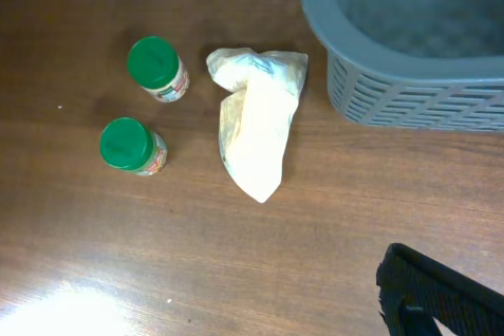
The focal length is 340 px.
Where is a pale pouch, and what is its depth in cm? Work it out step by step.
Location: (262, 77)
Edges: (245, 190), (257, 54)
Size in the image = √((257 - 245)² + (190 - 54)²) = 137 px
Physical size ≈ 17.6 cm
Distance from the camera = focal length · physical size / size in the image = 340 · 17.6 / 137 = 43.7 cm
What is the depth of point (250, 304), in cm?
43.7
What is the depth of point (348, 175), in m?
0.440
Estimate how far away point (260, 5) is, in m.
0.518
